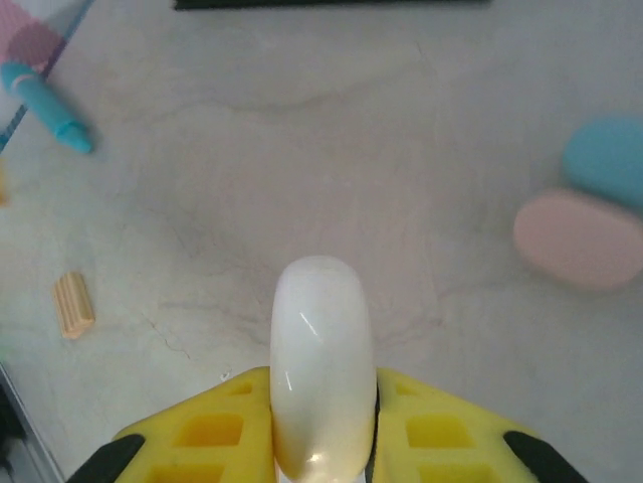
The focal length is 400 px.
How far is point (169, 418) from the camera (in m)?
0.07
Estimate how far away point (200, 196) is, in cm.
35.4
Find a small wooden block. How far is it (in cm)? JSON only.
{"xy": [74, 311], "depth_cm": 37.0}
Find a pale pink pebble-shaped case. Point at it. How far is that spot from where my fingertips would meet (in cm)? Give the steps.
Where the fingertips would meet: pixel (323, 392), depth ≈ 9.3 cm
Pale pink pebble-shaped case: pixel (584, 240), depth ≈ 19.3 cm
Forward = object depth - fingertip depth = 19.3 - 9.3 = 10.0 cm
Right of the fingertips ≈ 13.0 cm
Down from the fingertips ≈ -3.6 cm
Total distance = sqrt(forward^2 + right^2 + down^2) = sqrt(10.0^2 + 13.0^2 + (-3.6)^2) = 16.8 cm
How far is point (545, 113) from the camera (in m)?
0.24
